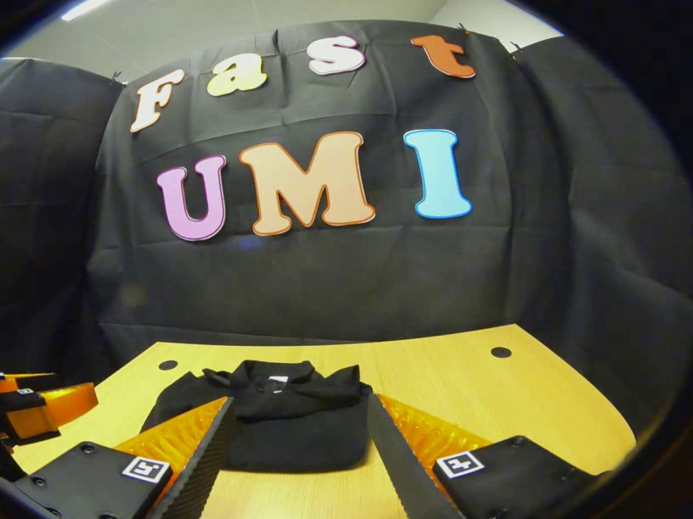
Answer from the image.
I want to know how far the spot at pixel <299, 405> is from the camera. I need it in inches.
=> Roughly 15.2 inches.
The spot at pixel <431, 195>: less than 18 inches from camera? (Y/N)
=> N
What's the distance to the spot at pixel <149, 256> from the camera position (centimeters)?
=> 84.2 centimeters from the camera.
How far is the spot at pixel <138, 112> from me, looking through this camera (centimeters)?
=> Roughly 76.7 centimeters.
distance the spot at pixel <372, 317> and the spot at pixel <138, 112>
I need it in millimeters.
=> The distance is about 1295 millimeters.
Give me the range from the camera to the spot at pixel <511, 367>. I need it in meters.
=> Depth: 0.503 meters.
